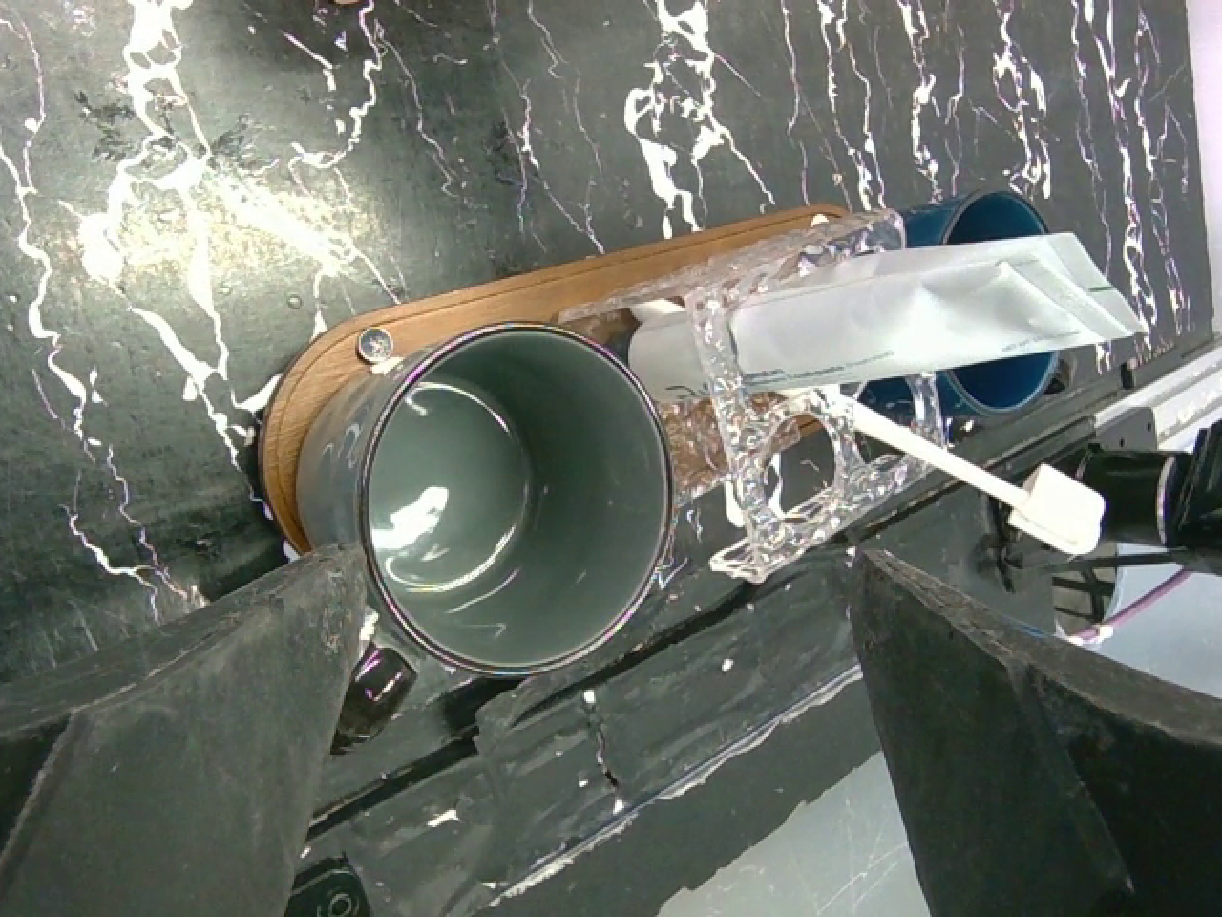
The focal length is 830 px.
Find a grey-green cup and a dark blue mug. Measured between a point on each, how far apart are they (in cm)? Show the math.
Grey-green cup: at (482, 457), depth: about 28.8 cm
Dark blue mug: at (993, 386), depth: about 34.6 cm
Gap across the image: about 20.8 cm
Depth gap = 34.6 - 28.8 = 5.8 cm
Total distance = sqrt(gap across the image^2 + depth gap^2) = sqrt(20.8^2 + 5.8^2) = 21.6 cm
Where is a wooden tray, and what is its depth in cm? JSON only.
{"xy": [573, 285], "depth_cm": 31.4}
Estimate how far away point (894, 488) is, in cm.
30.1
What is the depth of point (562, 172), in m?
0.339
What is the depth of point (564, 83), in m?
0.337
